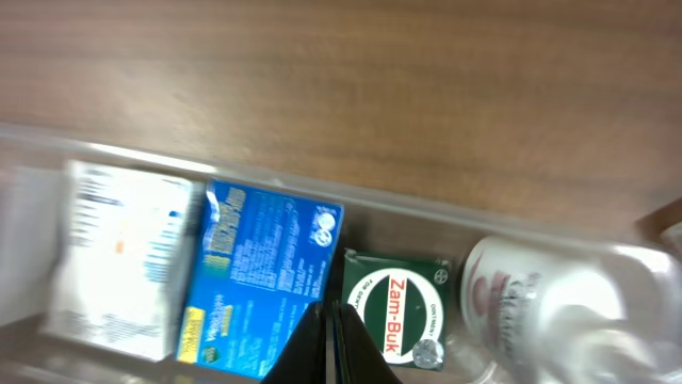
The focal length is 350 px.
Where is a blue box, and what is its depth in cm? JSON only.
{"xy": [269, 238], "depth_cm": 20.2}
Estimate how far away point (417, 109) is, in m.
0.231
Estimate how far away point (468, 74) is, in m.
0.230
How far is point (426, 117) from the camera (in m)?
0.231
